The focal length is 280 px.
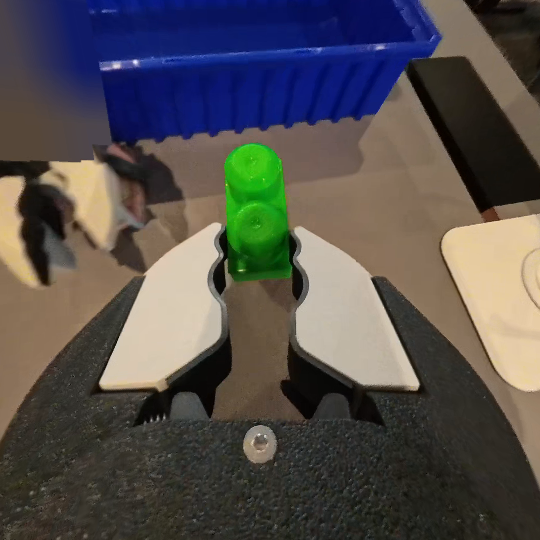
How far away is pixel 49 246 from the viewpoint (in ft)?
0.624

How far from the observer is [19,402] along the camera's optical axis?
233 mm

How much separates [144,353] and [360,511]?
52 millimetres

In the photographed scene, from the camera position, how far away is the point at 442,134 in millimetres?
383

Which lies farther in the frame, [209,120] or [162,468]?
[209,120]

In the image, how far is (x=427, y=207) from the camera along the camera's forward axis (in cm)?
33.4

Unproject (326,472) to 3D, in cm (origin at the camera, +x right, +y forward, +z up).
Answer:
(0.9, 4.8, -3.2)

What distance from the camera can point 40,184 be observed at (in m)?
0.179

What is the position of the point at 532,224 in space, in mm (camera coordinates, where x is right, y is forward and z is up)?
(305, 336, 55)

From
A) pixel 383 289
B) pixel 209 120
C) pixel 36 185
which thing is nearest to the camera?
pixel 383 289

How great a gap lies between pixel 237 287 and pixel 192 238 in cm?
17.2

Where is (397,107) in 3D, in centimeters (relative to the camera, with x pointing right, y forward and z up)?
(17.5, 37.8, 22.5)

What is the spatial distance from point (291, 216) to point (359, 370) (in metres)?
0.258

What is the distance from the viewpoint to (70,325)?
0.254m

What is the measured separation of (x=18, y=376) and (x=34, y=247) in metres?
0.148

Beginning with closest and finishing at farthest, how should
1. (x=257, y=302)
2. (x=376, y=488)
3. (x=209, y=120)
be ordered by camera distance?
1. (x=376, y=488)
2. (x=257, y=302)
3. (x=209, y=120)

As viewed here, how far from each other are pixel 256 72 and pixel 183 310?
0.908 feet

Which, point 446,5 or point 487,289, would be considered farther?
point 446,5

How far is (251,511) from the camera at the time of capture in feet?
0.144

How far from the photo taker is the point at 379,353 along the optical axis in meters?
0.071

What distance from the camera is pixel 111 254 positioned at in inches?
10.89

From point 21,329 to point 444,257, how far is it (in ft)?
1.386
